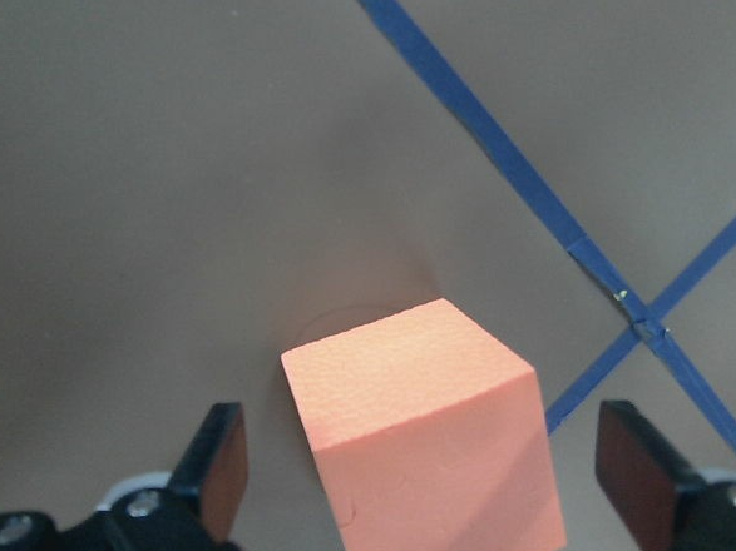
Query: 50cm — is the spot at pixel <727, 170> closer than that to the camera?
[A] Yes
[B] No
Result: [A]
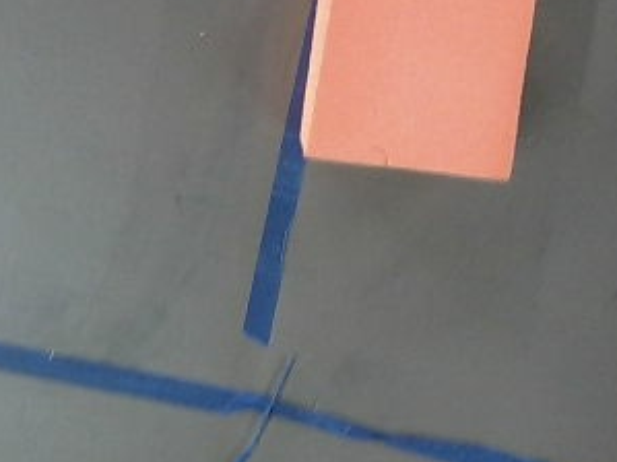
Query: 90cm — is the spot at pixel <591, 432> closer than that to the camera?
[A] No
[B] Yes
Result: [B]
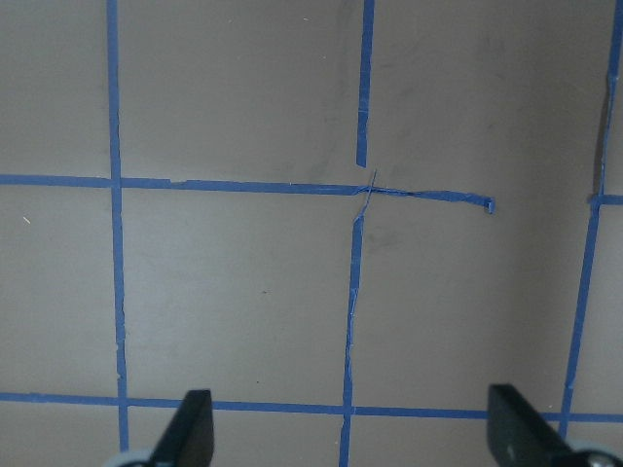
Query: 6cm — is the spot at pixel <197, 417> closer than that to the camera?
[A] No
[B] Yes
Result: [A]
